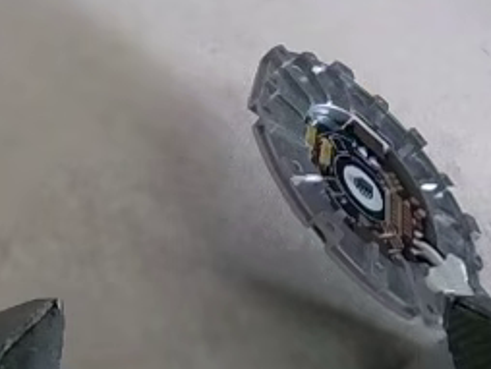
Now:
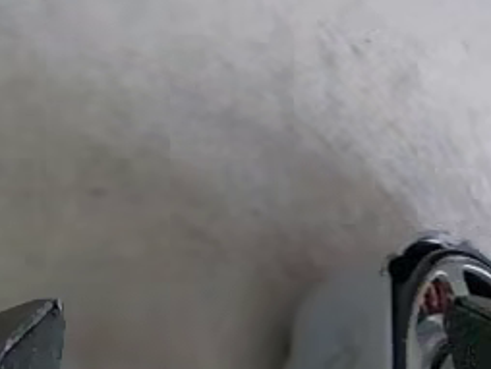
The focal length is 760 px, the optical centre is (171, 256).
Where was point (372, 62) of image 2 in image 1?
hidden
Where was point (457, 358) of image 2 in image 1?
on the gripper
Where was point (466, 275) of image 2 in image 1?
out of view
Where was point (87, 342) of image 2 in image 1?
out of view
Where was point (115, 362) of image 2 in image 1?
out of view
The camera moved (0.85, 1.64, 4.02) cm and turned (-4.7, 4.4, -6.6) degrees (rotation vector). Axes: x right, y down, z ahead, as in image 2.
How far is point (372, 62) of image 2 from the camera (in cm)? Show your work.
Match in image 1: hidden, so can't triangulate
Depth by eye: about 25.9 cm
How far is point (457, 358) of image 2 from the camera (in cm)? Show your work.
Match in image 1: it moves with the camera, so can't triangulate
Depth by eye: about 10.7 cm
